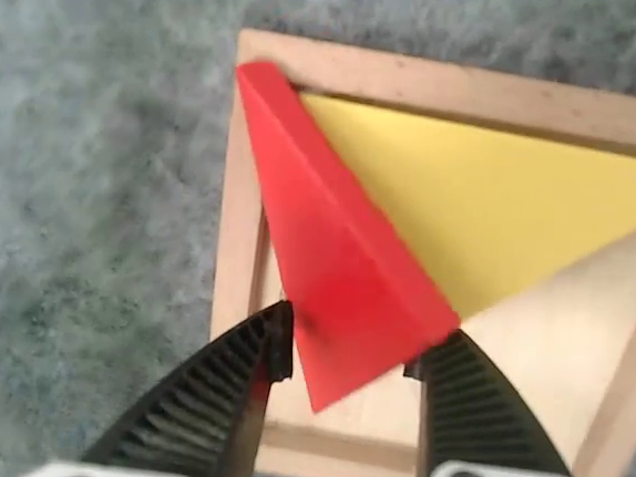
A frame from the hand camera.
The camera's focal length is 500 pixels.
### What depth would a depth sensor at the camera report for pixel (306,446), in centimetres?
15.1 cm

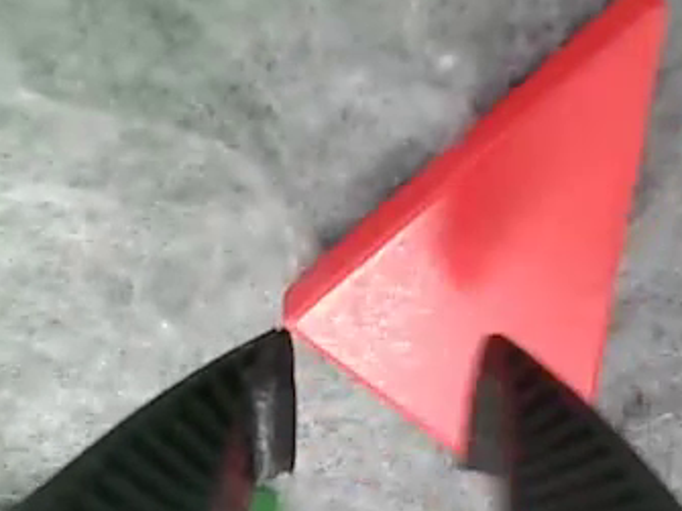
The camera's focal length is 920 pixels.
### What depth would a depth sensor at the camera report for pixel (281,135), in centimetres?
13.1 cm

